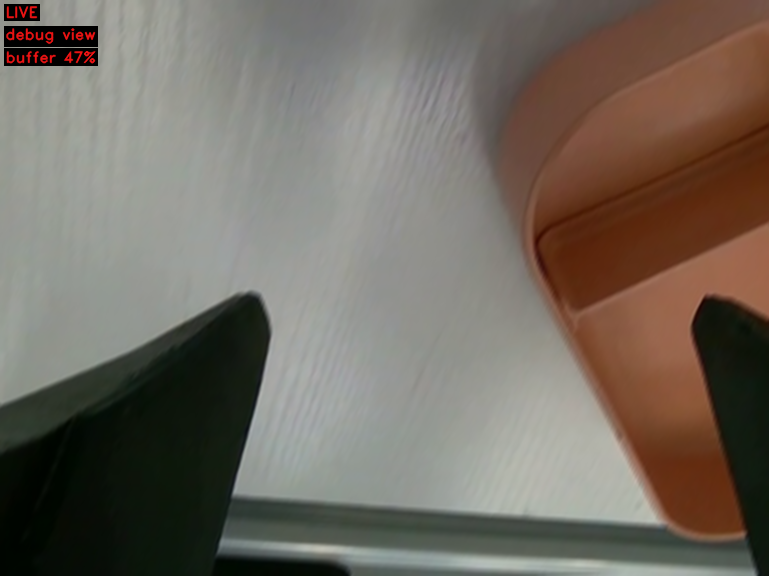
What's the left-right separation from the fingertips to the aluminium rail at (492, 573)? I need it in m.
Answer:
Right by 0.001 metres
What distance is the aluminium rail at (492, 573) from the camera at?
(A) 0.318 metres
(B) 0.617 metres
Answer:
(A)
